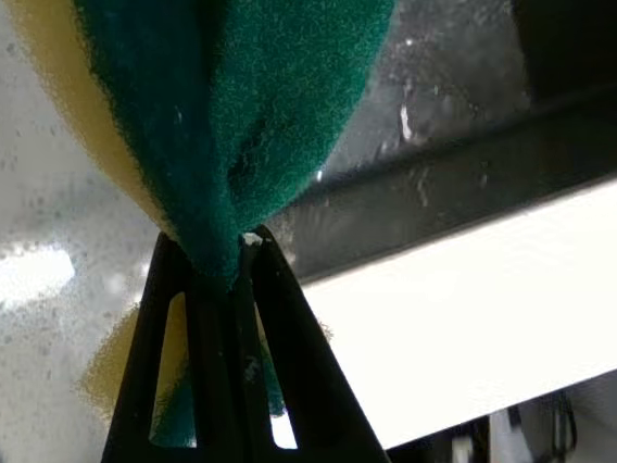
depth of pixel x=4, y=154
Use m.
About 0.323 m from the camera.
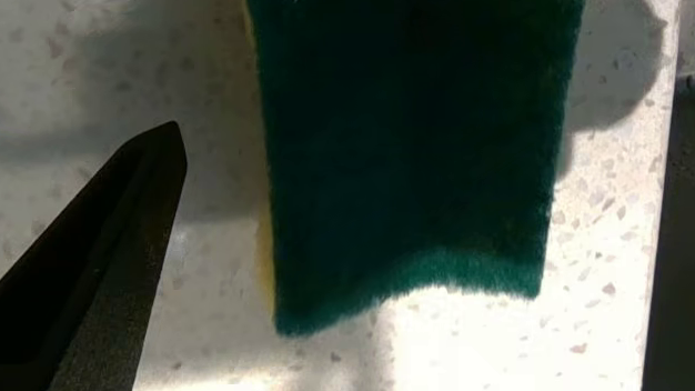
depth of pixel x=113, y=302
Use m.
About 0.090 m from the camera.
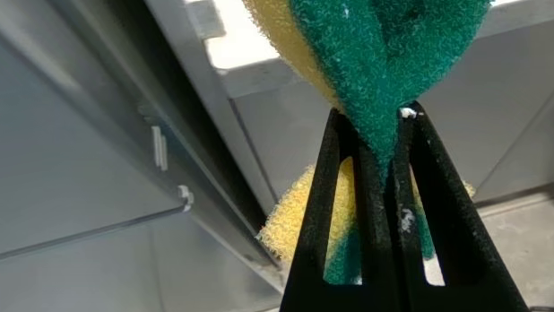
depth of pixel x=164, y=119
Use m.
About 0.382 m from the camera.
